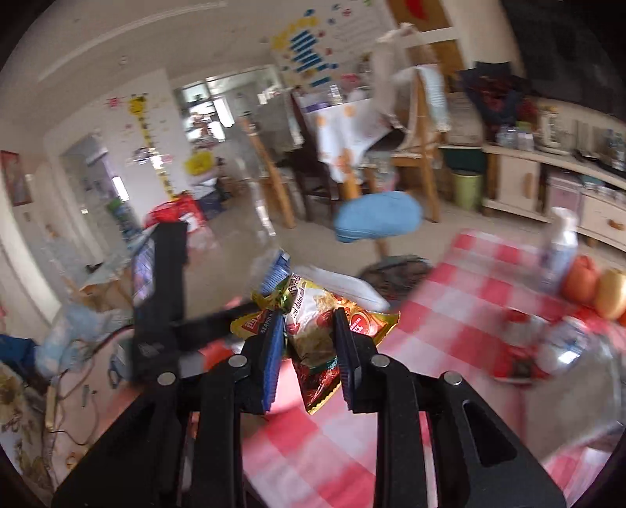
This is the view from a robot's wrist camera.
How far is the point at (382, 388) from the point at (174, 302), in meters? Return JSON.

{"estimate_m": 0.14}

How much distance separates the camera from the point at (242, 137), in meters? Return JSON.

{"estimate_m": 1.51}

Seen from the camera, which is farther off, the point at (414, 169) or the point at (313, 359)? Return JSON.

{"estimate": "point at (414, 169)"}

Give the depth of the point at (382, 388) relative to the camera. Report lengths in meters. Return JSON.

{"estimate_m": 0.07}

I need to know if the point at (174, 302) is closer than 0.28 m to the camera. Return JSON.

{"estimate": true}

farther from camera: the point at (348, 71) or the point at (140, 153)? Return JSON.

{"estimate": "point at (140, 153)"}

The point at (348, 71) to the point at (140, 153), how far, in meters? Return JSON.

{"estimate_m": 2.65}

